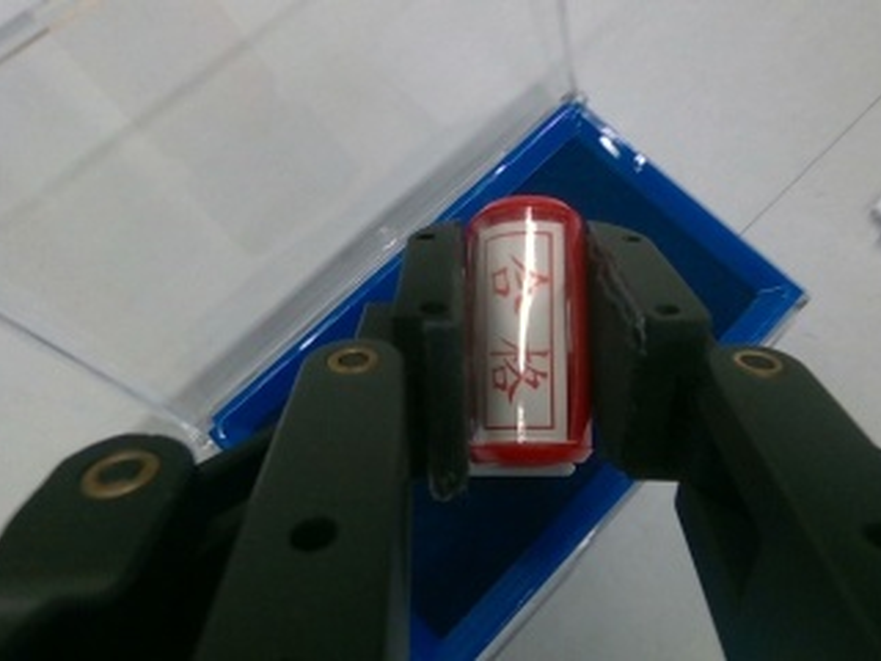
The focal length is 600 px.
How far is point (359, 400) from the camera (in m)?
0.072
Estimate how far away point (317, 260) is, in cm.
17.2
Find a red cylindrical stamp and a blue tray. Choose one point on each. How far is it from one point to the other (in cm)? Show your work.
Red cylindrical stamp: at (524, 235), depth ≈ 10.5 cm
Blue tray: at (496, 543), depth ≈ 13.8 cm
Gap in the image plane ≈ 6.6 cm
Depth gap = 13.8 − 10.5 = 3.3 cm
Total distance = √(gap in the image plane² + depth gap²) = √(6.6² + 3.3²) = 7.4 cm
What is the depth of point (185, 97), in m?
0.187
